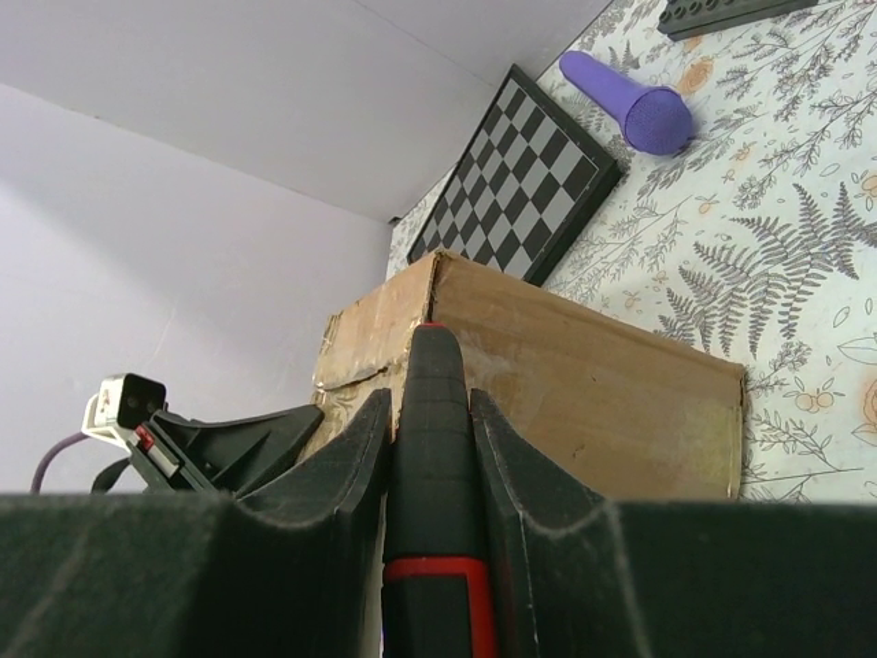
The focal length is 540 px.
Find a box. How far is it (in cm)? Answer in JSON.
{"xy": [635, 411], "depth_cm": 27.8}
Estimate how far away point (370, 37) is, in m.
0.679
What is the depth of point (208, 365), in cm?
83.3
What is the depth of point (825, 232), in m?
0.307
